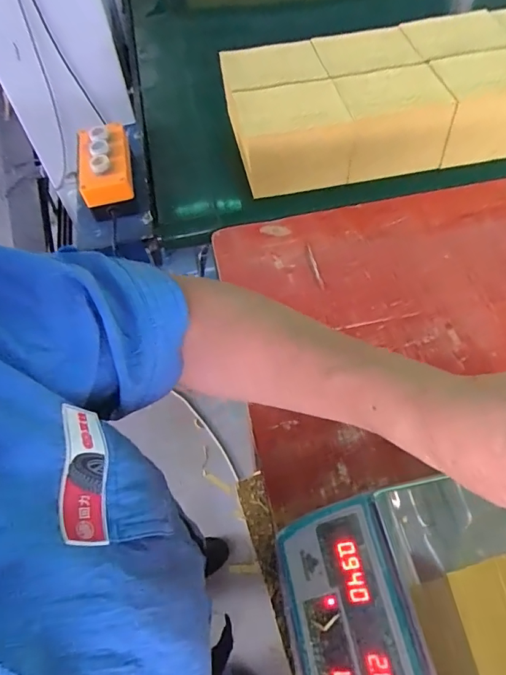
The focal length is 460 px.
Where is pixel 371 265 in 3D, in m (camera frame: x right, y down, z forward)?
(0.175, -0.106, 0.679)

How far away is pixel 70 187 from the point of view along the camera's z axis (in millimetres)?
1270

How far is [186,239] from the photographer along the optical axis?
0.737 m

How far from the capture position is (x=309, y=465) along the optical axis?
52.9 centimetres

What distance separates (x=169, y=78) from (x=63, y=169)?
0.394 metres

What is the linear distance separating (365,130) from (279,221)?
18.1 centimetres

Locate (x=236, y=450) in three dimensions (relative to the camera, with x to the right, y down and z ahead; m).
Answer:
(-0.048, 0.323, 1.319)

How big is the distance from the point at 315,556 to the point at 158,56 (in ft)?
3.560

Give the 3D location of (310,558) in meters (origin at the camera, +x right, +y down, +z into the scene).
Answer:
(0.054, 0.207, 0.432)

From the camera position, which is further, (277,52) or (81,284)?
(277,52)

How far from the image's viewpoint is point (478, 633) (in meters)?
0.334

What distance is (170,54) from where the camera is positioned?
1057 millimetres

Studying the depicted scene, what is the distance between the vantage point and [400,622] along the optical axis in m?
0.377

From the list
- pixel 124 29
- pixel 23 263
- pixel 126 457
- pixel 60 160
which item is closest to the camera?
pixel 23 263

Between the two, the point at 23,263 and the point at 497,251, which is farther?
the point at 497,251

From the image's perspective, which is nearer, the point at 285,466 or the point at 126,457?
the point at 126,457

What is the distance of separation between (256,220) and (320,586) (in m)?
0.521

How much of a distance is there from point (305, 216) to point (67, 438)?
578 millimetres

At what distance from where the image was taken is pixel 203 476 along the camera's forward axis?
53.47 inches

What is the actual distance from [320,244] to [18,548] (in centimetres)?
59.6

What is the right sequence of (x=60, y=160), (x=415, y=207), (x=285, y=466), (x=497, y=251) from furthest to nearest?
1. (x=60, y=160)
2. (x=415, y=207)
3. (x=497, y=251)
4. (x=285, y=466)

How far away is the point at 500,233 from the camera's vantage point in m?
0.696

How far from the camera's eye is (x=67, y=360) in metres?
0.266
